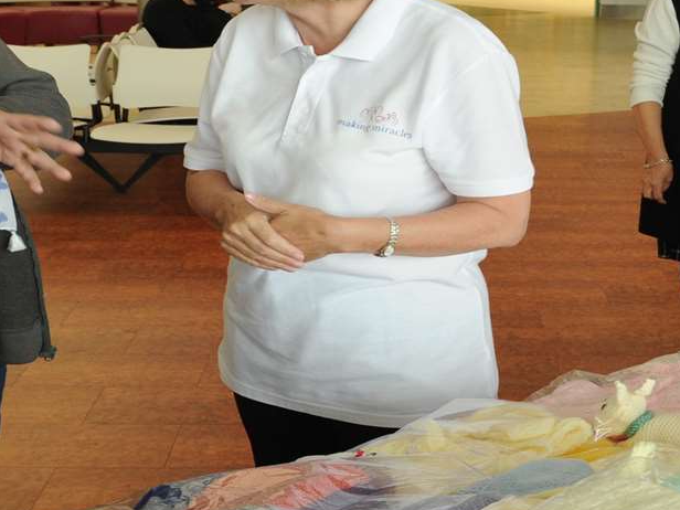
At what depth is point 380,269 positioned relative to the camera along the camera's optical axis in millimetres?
2037

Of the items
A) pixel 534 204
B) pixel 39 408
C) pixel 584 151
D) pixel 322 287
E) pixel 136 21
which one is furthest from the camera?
pixel 136 21

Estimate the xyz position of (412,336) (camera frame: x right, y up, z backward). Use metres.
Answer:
(0.11, -0.13, -2.06)

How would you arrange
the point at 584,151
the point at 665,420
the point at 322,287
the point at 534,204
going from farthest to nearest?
the point at 584,151 > the point at 534,204 > the point at 322,287 > the point at 665,420

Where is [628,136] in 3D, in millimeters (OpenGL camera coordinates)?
(2057, 852, -9344)

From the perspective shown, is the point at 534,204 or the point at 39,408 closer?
the point at 39,408

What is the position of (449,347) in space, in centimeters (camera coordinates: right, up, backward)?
(17, -14, -209)

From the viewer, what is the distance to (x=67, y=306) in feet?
18.0

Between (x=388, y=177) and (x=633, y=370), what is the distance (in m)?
0.49

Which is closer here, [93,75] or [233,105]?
[233,105]

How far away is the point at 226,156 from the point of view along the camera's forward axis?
218cm

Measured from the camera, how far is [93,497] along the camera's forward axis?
3.68 meters

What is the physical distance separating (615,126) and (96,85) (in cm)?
384

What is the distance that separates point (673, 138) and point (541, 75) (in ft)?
32.2

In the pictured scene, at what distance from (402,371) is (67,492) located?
6.20ft

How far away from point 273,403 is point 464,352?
0.32 metres

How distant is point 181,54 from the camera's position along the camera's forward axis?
25.1ft

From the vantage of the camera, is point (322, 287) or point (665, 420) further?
point (322, 287)

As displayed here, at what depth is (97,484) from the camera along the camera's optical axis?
12.4 ft

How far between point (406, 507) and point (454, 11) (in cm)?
90

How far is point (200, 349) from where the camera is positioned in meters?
4.91

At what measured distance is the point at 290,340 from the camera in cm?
211

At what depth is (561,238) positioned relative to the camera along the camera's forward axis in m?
6.37
